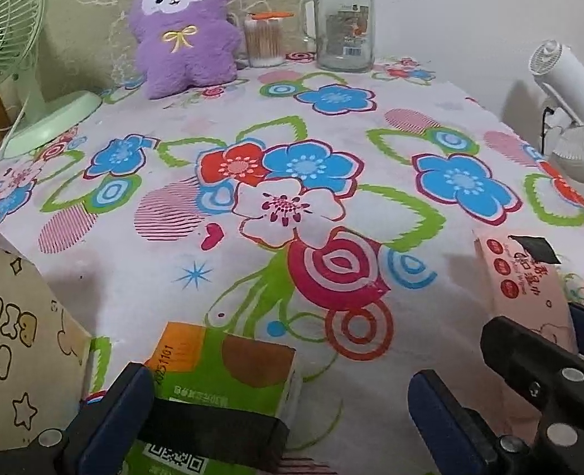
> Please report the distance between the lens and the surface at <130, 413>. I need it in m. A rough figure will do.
around 0.08 m
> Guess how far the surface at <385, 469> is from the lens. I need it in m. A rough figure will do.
around 0.10 m
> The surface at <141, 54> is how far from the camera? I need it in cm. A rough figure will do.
around 37 cm
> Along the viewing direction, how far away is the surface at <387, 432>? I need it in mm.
around 110 mm
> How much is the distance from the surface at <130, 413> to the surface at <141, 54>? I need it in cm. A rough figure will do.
around 43 cm
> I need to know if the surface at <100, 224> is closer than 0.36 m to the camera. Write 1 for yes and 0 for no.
1
